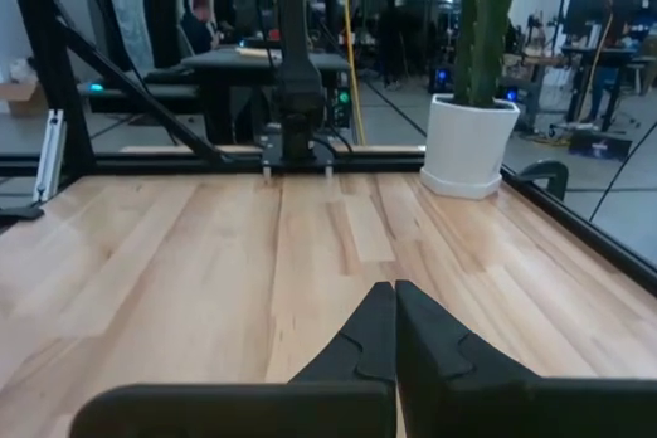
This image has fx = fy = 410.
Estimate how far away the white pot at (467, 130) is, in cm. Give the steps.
True size ≈ 13.3 cm
Edge pixels: (462, 196), (475, 109)
Apparent size = sqrt((475 - 462)^2 + (196 - 109)^2) = 88 px
Depth = focal length * true size / apparent size = 410 * 13.3 / 88 = 62.0 cm
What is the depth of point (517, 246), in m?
0.506
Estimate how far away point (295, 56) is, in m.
0.651
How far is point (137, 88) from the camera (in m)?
0.643
